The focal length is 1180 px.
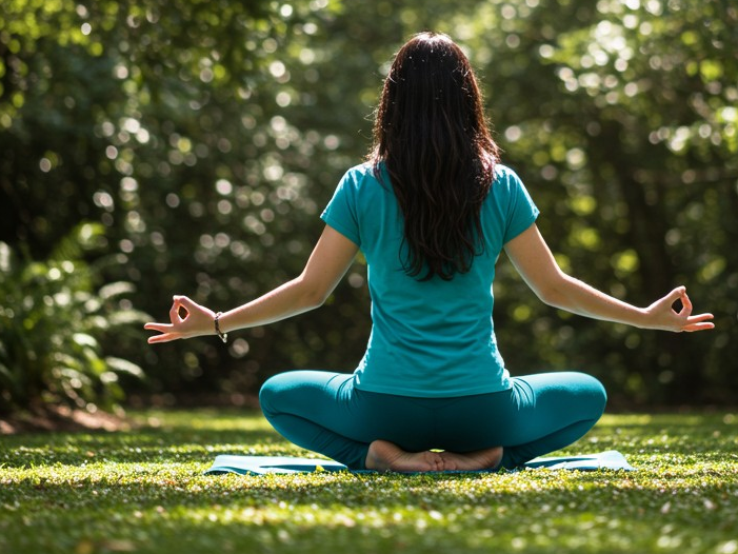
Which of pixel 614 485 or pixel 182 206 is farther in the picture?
pixel 182 206

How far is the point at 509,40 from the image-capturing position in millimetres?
14773

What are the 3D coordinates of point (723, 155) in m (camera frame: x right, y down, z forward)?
(3.76, -1.29, 12.29)

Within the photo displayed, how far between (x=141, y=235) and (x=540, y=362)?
538 centimetres

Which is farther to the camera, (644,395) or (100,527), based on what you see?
(644,395)

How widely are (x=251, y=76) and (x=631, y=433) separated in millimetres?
4164

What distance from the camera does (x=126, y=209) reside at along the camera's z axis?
43.5ft

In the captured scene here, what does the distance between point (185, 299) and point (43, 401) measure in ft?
15.7

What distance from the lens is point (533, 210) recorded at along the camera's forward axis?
14.9 feet

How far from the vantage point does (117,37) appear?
31.8ft

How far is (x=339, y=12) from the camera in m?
9.97

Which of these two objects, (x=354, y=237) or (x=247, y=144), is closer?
(x=354, y=237)

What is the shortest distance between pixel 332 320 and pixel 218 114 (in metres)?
3.01

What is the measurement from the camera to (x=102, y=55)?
36.4ft

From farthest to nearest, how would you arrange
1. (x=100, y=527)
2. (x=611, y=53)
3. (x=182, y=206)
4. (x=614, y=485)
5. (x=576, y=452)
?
(x=182, y=206), (x=611, y=53), (x=576, y=452), (x=614, y=485), (x=100, y=527)

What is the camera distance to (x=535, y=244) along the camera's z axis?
4.56m

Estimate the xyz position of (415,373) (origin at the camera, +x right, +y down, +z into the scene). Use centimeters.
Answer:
(17, 36, 434)

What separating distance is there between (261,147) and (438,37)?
32.1 feet

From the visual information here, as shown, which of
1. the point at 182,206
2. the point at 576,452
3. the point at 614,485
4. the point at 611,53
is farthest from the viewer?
the point at 182,206

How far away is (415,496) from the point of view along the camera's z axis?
11.8 ft

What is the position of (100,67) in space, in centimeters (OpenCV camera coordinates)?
(-260, -203, 1156)

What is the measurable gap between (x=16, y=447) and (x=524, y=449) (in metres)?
2.82

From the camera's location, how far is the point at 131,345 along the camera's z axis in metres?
12.9
